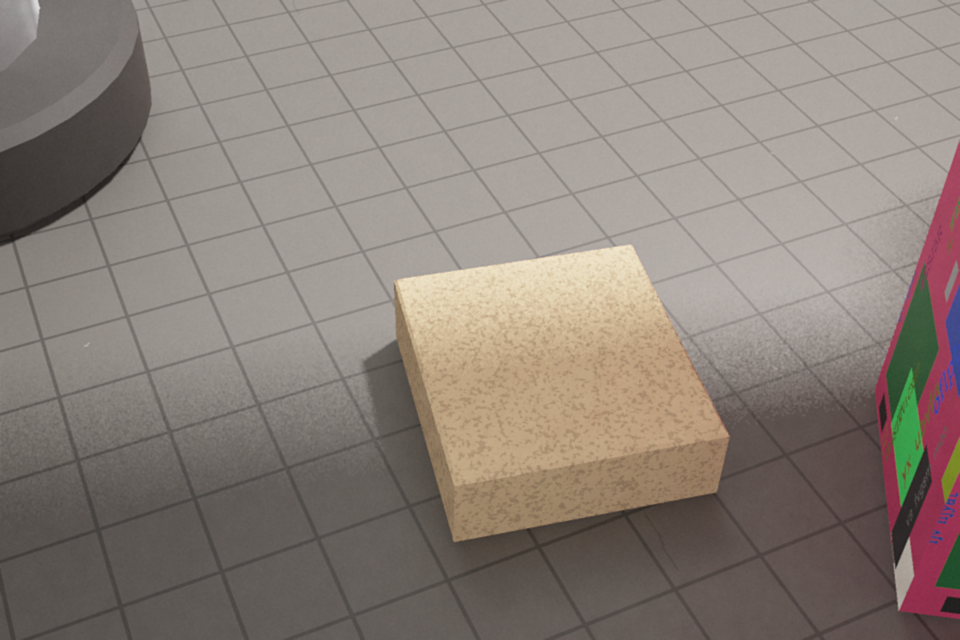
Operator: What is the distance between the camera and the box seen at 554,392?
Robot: About 30.3 cm from the camera.
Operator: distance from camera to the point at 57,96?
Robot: The point at 57,96 sits about 36.7 cm away.
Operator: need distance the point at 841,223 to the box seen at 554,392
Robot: I get 13.4 cm.
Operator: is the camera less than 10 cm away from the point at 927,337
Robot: Nope.
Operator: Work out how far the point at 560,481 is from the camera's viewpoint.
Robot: 29.1 cm, roughly.
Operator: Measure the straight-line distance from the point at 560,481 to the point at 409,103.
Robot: Approximately 18.3 cm.
